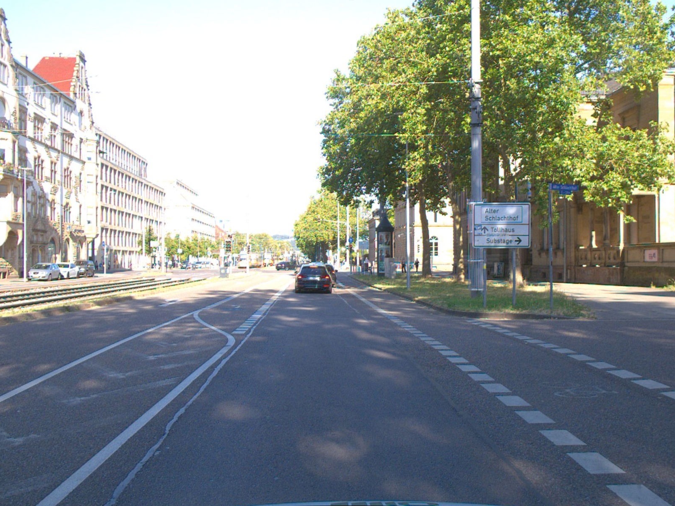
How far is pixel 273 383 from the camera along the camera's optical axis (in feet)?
26.4

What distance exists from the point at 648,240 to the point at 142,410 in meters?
30.8

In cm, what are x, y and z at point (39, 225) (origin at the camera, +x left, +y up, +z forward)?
(2889, 252, 6658)

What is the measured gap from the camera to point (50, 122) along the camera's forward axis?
229 ft

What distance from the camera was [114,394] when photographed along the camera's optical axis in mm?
7337

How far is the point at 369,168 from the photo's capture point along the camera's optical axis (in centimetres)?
4470

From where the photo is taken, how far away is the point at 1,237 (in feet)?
185

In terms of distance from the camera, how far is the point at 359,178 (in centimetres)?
5375

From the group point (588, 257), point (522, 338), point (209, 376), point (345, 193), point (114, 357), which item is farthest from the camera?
point (345, 193)

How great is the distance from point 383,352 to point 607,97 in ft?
100

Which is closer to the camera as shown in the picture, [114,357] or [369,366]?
[369,366]

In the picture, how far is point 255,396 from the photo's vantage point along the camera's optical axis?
727 cm

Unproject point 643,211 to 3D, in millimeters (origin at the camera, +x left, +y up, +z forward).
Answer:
(-14856, 1950, 32831)

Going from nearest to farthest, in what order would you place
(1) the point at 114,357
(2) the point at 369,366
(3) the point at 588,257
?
(2) the point at 369,366 → (1) the point at 114,357 → (3) the point at 588,257

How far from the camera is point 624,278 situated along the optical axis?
31176 mm

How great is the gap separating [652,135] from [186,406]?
26678 millimetres

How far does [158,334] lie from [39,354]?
120 inches

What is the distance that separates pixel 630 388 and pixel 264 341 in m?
6.51

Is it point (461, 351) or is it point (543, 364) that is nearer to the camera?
point (543, 364)

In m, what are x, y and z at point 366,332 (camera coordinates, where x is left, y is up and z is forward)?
(-0.59, -1.55, 13.93)

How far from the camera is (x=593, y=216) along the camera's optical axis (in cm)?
3464

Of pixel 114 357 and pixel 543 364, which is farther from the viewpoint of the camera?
pixel 114 357

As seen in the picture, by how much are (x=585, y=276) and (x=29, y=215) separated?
51103 millimetres
